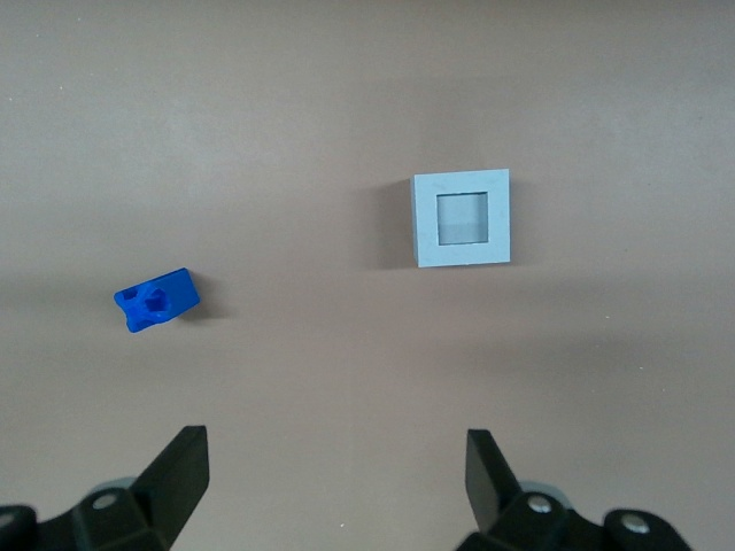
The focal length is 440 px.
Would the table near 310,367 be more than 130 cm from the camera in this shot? no
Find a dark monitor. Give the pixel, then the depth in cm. There isn't a dark monitor in this view.
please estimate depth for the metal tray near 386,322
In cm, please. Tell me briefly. I can't answer that: there isn't a metal tray in the photo.
